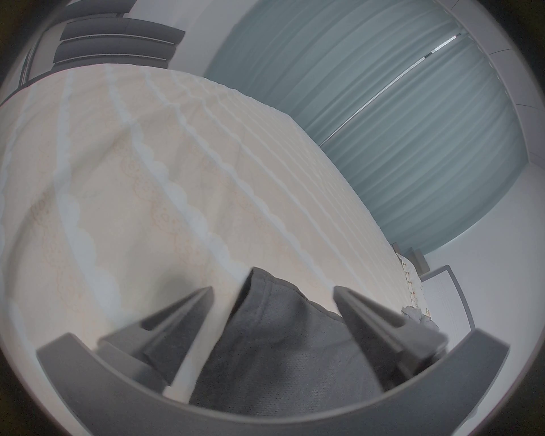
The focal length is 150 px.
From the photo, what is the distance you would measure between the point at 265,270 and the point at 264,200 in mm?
91

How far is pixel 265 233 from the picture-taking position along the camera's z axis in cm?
15.7

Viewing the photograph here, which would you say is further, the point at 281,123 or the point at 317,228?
the point at 281,123

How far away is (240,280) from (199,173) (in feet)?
0.363

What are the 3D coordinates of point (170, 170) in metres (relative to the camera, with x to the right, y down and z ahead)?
(-0.094, -0.044, 0.116)

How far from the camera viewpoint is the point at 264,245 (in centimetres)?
14.6

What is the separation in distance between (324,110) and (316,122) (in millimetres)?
127

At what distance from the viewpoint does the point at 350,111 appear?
0.955 meters

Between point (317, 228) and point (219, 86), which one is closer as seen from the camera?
point (317, 228)

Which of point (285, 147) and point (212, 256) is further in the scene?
point (285, 147)

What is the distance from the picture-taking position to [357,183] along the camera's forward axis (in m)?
1.193

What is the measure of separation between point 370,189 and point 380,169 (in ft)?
0.673

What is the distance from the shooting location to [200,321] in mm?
73

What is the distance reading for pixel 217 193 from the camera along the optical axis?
141 mm

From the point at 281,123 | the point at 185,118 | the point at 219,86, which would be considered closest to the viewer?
the point at 185,118

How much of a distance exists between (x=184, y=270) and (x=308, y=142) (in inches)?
33.51

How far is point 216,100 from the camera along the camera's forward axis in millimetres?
276

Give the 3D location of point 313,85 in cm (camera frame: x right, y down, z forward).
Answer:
(35.0, -112.8, 96.2)

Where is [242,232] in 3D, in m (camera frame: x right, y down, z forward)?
(-0.028, 0.014, 0.137)

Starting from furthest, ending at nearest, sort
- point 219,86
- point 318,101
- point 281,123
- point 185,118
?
point 318,101 → point 281,123 → point 219,86 → point 185,118

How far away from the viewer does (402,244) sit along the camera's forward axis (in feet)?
4.309

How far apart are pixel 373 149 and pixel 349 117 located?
1.091 feet

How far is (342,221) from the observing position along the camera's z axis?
0.362 meters
